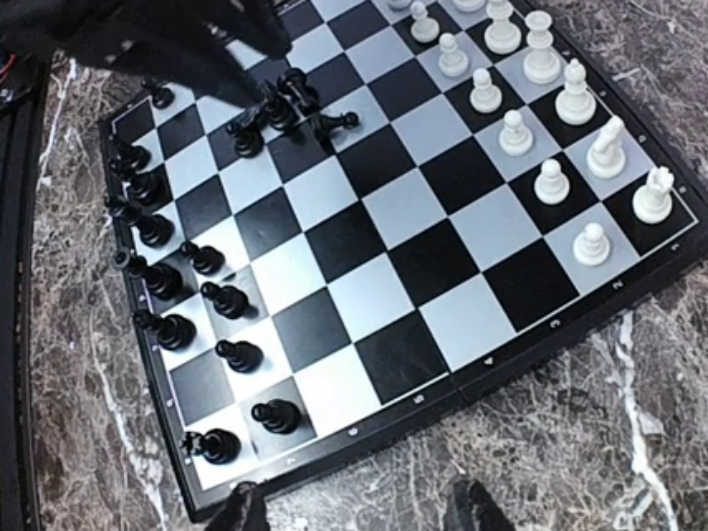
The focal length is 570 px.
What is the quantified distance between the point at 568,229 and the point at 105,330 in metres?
0.266

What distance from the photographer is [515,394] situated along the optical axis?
237 mm

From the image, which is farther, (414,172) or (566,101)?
(414,172)

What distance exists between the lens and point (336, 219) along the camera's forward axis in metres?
0.276

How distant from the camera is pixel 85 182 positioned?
0.375 metres

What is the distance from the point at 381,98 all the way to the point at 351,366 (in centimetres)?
14.1

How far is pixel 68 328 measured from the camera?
333mm

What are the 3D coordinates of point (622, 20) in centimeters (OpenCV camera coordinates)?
(15.6, -13.9, 28.1)

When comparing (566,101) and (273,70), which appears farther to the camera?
(273,70)

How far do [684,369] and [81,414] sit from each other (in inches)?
12.64

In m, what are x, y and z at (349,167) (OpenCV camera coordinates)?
(-0.002, -0.049, 0.284)

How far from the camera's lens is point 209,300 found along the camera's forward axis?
285 mm

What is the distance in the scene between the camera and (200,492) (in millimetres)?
250

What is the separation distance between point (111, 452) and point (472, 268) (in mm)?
221

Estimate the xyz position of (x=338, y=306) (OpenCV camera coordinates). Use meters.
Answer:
(-0.007, 0.019, 0.261)

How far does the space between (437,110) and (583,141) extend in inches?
2.98

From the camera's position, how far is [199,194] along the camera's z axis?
31.1cm

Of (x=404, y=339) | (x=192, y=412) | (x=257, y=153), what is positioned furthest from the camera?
(x=257, y=153)

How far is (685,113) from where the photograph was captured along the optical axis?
251 millimetres

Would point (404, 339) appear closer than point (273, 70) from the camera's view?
Yes

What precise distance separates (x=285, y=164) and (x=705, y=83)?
0.234 metres

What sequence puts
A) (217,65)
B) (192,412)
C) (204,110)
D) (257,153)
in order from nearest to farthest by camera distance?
(217,65)
(192,412)
(257,153)
(204,110)

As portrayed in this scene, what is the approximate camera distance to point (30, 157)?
0.411 metres
